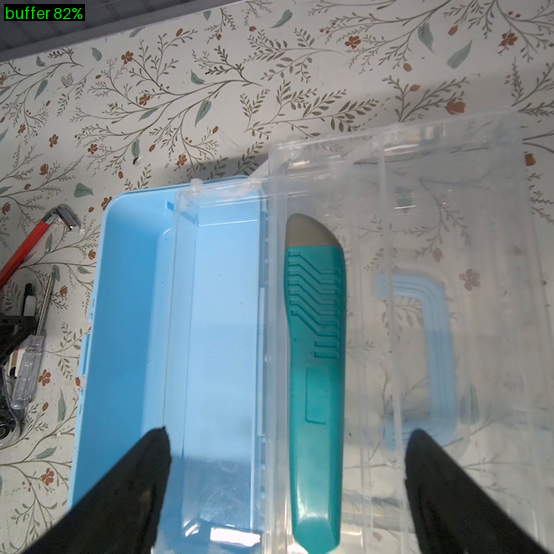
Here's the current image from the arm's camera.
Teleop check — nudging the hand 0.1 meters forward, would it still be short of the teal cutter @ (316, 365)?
No

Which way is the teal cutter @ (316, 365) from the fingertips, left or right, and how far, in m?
right by 0.016

